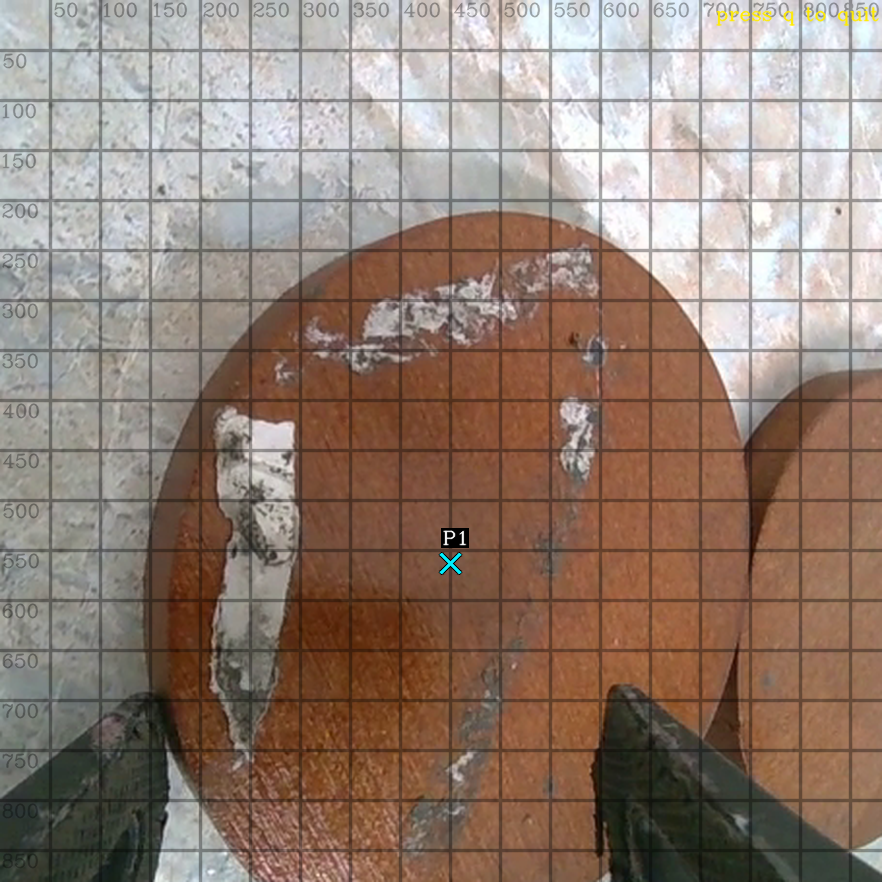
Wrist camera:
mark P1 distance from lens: 0.105 m
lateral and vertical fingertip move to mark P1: right 0.010 m and up 0.014 m
